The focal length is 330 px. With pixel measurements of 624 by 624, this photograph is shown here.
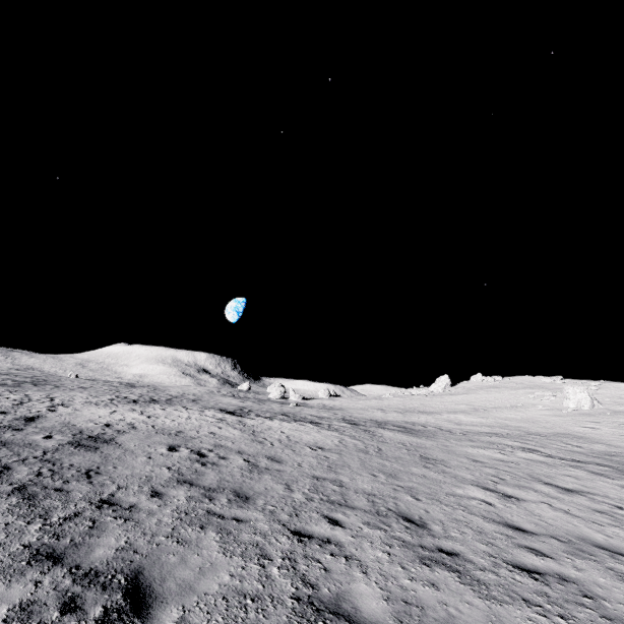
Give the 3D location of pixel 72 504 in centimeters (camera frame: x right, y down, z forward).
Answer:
(-480, 390, 649)

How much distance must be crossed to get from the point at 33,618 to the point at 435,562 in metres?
5.81

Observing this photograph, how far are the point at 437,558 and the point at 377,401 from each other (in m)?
48.5

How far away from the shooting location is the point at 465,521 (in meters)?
7.76

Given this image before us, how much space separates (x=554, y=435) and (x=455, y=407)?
17.7 meters

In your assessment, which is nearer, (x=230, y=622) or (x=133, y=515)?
(x=230, y=622)

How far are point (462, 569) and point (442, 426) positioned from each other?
2473 cm

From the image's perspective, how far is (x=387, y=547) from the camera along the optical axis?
611 cm

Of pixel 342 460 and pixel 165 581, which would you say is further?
pixel 342 460

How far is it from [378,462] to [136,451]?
906cm

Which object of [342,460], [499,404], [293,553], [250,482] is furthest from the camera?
[499,404]

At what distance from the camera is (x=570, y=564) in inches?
241

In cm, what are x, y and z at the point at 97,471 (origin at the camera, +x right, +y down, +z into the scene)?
(-579, 434, 873)

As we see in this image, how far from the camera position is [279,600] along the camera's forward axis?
168 inches

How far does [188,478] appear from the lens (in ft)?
29.5

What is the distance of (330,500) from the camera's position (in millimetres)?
8336

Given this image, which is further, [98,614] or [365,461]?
[365,461]

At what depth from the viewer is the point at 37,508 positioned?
6133 mm

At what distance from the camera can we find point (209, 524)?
20.6ft

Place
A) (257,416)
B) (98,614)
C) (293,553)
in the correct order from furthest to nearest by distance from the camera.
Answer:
(257,416) > (293,553) > (98,614)

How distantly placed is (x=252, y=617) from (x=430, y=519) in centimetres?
535

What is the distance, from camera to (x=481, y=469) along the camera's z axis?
13.3 meters

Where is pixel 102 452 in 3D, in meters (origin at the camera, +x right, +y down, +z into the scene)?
(-6.85, 4.66, 10.59)
